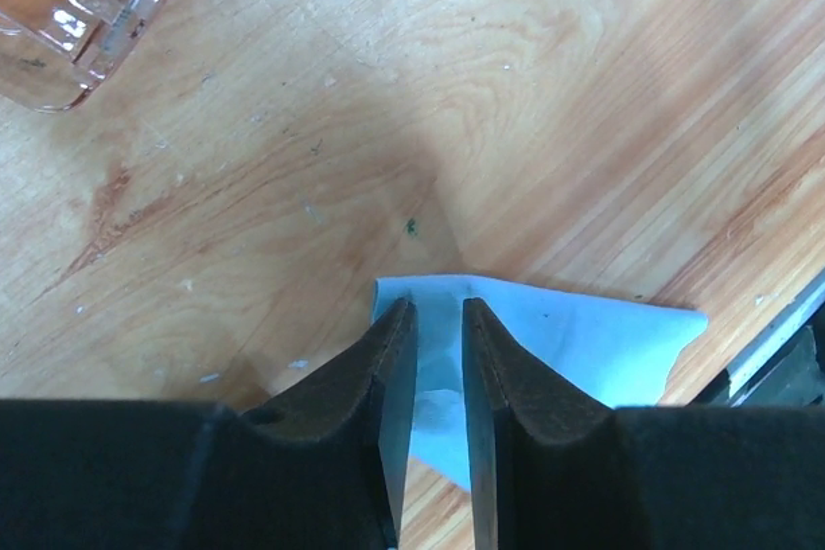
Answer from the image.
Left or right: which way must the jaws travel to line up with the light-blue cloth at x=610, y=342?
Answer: Right, I think.
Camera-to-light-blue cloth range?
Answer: The camera is 19.4 centimetres from the light-blue cloth.
